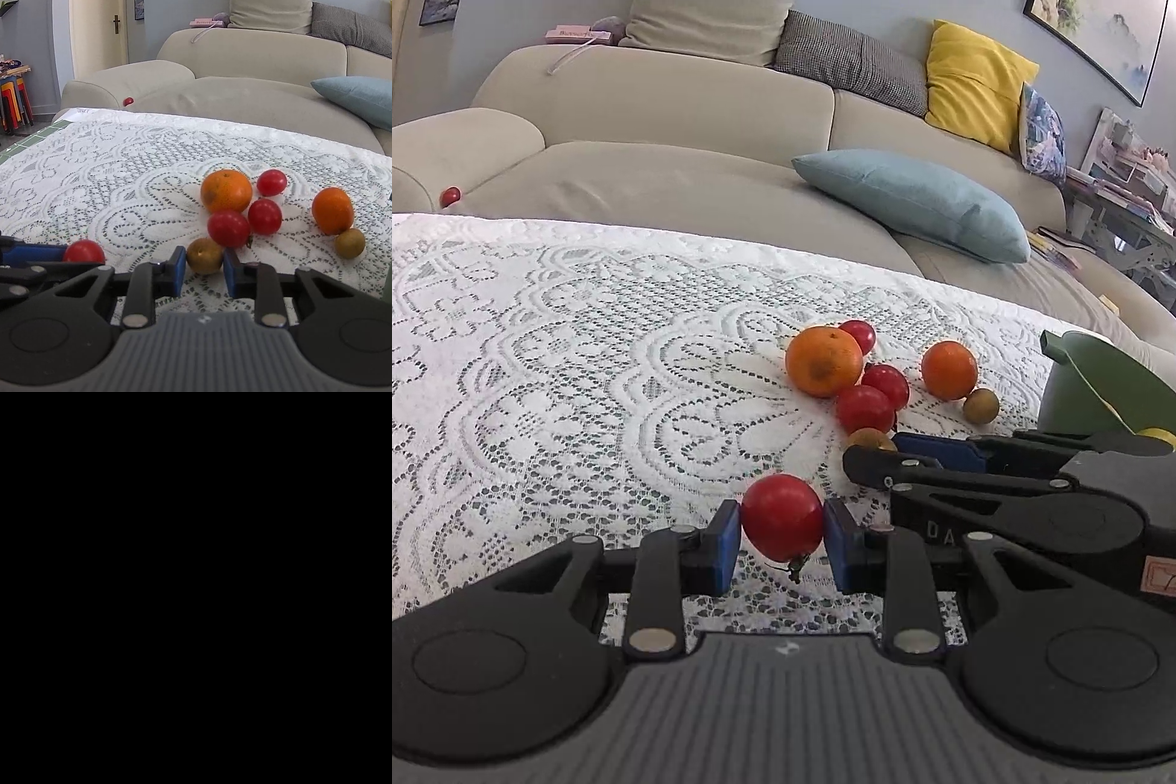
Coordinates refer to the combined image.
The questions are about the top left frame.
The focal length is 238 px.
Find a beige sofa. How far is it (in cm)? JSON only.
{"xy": [240, 63], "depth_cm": 102.3}
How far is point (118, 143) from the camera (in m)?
0.375
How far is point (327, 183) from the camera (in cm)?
27.5
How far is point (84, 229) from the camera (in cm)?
20.9
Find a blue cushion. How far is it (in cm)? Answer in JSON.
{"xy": [385, 107], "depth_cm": 45.9}
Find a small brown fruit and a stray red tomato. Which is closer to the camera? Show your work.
Small brown fruit: at (204, 256), depth ≈ 15.8 cm
Stray red tomato: at (128, 101), depth ≈ 69.2 cm
Compare the depths: 15.8 < 69.2
Closer to the camera: small brown fruit
